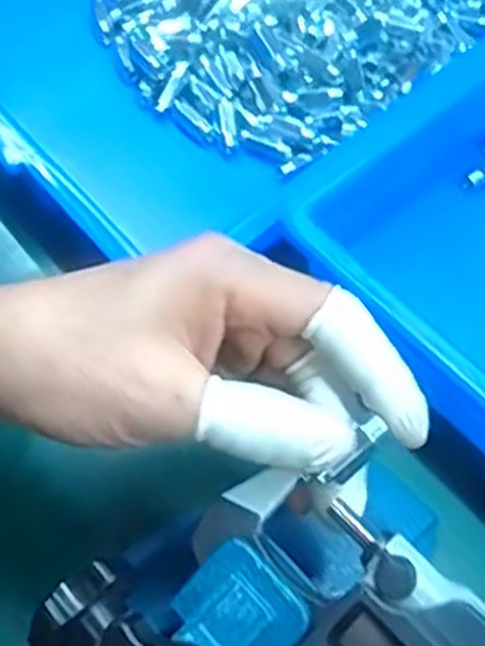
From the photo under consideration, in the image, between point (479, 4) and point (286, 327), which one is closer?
point (286, 327)

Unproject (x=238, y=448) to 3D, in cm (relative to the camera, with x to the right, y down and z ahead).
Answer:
(-0.1, 3.7, 26.2)

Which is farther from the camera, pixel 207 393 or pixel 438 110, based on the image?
pixel 438 110

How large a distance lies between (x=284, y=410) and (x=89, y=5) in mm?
322

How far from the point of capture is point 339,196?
0.370 meters

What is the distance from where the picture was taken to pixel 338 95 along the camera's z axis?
1.441 feet

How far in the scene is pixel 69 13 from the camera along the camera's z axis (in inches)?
19.30

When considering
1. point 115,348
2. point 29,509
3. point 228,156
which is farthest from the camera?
point 228,156

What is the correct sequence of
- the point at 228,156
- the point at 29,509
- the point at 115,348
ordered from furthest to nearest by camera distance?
the point at 228,156
the point at 29,509
the point at 115,348

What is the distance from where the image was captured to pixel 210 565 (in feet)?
0.891

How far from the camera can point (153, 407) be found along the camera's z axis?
0.859ft

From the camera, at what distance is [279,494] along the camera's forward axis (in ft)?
0.911

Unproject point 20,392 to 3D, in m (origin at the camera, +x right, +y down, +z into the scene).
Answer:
(-0.067, 0.020, 0.267)

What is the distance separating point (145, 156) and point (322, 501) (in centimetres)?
24.4

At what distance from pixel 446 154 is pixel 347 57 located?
0.240 ft

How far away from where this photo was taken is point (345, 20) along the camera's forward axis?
451mm

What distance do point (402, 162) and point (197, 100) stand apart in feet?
0.401

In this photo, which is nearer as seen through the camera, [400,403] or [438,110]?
[400,403]

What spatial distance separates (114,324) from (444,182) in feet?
0.716

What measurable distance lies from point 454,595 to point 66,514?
17.1 cm

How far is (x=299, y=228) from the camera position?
36.3cm

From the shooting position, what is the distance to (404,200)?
413 millimetres

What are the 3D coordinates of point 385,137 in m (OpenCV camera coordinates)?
(0.064, -0.083, 0.377)
